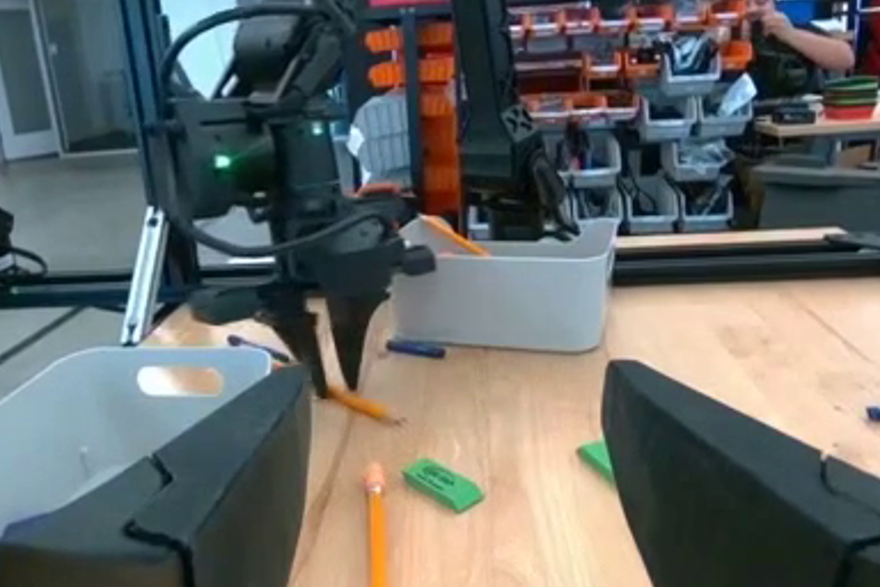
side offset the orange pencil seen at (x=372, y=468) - left by 0.7 inches
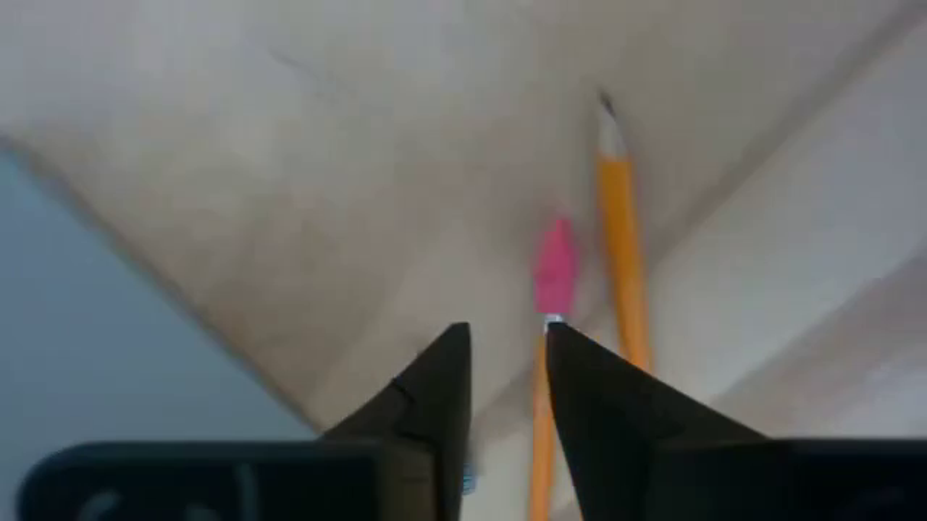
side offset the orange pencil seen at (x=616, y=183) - right by 1.0 inches
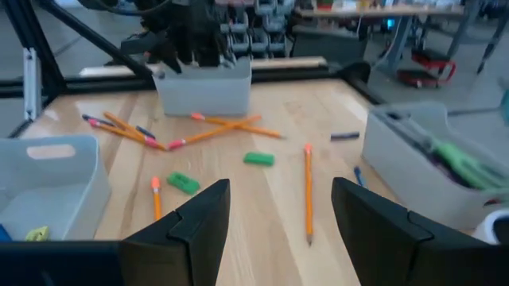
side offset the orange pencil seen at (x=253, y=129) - left by 0.7 inches
